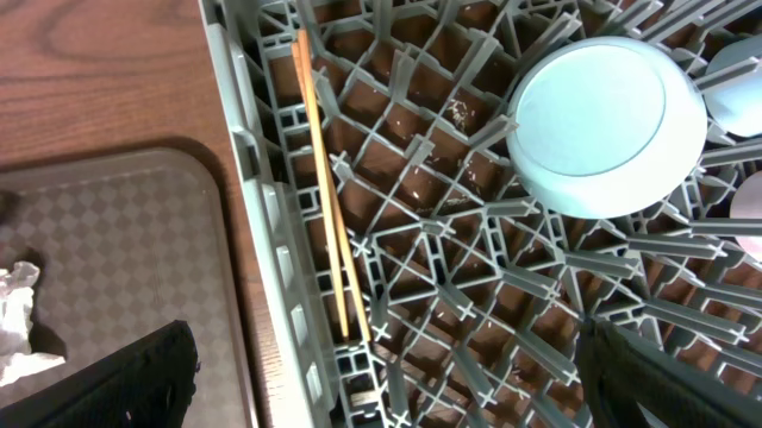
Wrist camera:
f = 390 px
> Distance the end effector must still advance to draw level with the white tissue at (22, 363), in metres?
0.150
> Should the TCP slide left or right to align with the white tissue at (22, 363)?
left
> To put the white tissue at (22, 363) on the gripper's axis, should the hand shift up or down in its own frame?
down
